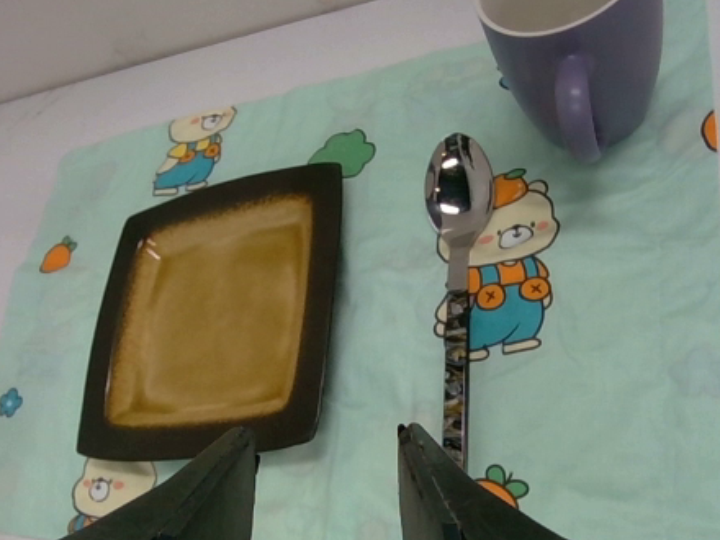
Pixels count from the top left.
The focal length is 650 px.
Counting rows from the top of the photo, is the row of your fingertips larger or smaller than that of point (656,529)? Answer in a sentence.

The row number is smaller for the fingertips.

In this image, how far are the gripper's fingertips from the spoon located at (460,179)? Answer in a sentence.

Distance is 26.2 centimetres.

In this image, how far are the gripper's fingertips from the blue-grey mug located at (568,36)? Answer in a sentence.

Distance is 22.8 centimetres.

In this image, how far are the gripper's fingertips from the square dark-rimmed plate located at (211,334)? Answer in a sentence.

Distance is 30.6 centimetres.

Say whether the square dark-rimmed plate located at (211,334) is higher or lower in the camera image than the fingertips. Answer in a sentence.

In the camera image, the square dark-rimmed plate located at (211,334) appears higher than the fingertips.

